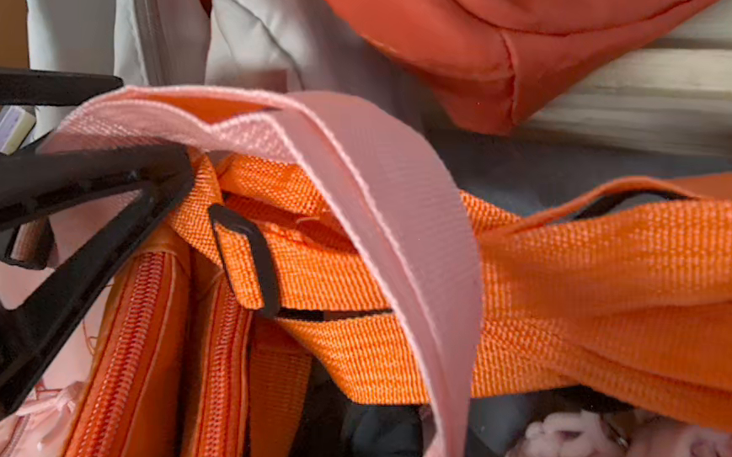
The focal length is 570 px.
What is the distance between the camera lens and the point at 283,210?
152 millimetres

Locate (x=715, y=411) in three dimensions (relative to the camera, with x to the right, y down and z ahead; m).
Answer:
(0.084, 0.040, 0.140)

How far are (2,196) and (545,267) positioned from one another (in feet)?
0.418

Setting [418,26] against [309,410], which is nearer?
[418,26]

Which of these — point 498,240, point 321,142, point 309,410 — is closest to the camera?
point 321,142

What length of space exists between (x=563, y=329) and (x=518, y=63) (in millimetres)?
74

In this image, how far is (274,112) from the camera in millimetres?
113

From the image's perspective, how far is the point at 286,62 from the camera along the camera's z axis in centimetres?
17.2

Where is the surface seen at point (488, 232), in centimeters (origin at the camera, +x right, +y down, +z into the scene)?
(3.1, 0.0, 14.4)

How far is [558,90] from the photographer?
0.628ft

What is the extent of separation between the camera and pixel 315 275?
0.477ft

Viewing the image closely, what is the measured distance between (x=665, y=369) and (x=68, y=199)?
5.91 inches

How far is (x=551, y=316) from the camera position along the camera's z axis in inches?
5.77

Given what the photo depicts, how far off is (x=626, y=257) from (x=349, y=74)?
0.099 meters

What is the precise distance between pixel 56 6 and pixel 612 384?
0.258 meters

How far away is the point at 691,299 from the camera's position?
0.138m

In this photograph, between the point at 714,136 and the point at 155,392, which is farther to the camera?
the point at 714,136

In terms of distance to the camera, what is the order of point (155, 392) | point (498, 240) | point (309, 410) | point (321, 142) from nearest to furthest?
point (321, 142), point (498, 240), point (155, 392), point (309, 410)

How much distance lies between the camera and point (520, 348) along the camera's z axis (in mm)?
152

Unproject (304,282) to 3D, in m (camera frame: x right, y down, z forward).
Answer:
(-0.016, 0.013, 0.148)

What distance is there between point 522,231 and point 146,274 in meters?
0.115

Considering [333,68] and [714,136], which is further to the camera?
[714,136]

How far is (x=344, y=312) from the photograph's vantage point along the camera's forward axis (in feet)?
0.550
